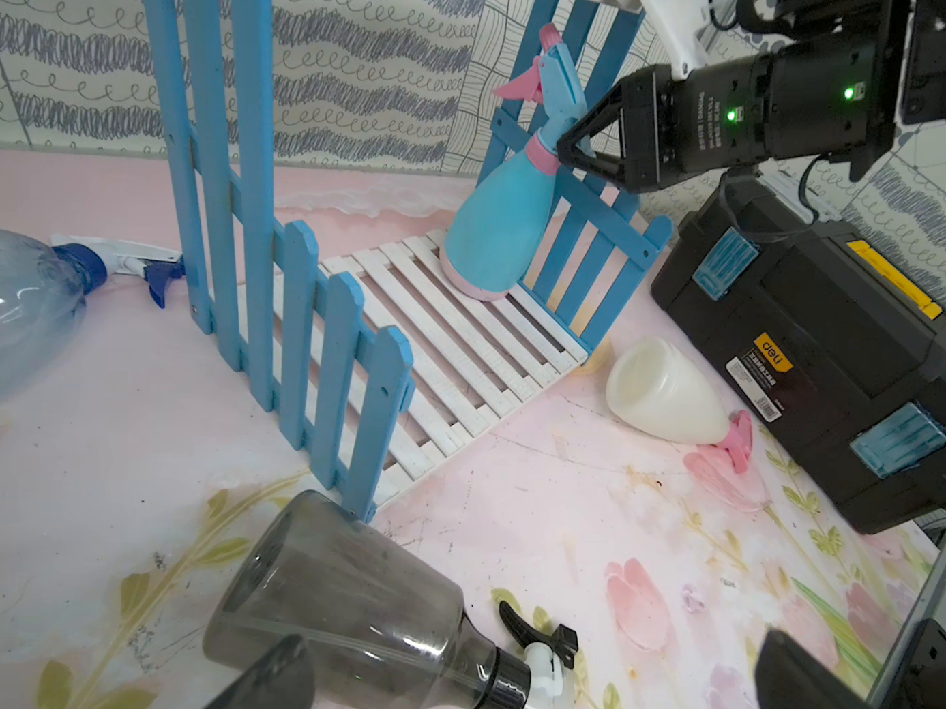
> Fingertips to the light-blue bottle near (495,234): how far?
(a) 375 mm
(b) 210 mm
(a)
